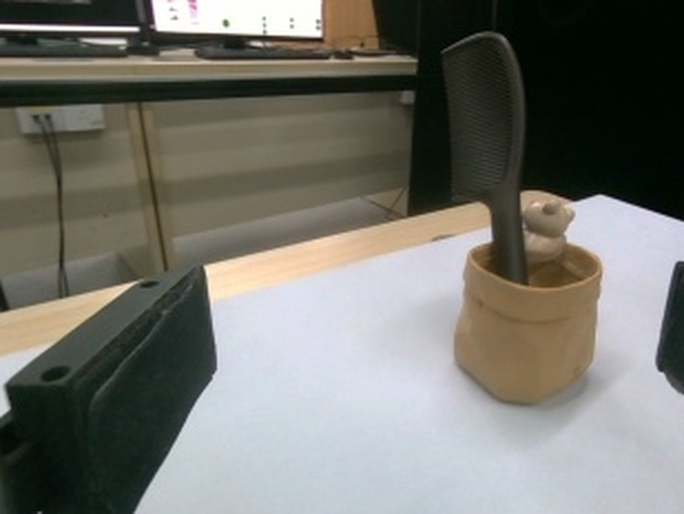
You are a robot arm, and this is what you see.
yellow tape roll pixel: No yellow tape roll in this image.
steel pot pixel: Can't see any steel pot.
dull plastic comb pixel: (488, 125)
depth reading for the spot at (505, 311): 24.2 centimetres.
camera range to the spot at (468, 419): 25.7 centimetres.
